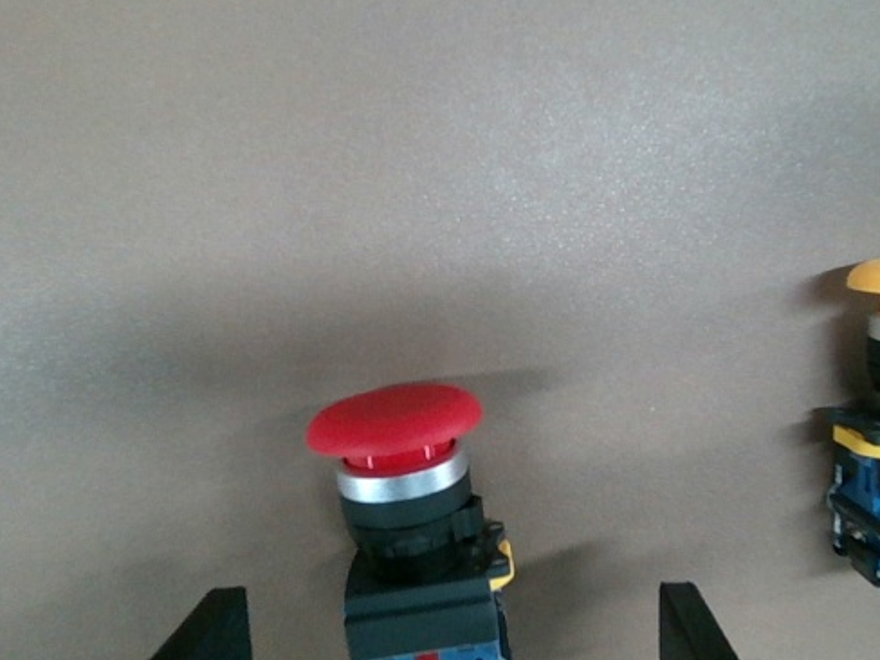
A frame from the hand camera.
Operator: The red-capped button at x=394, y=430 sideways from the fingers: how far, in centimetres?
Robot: 1.1 cm to the left
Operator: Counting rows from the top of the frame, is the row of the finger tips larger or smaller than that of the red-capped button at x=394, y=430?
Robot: larger
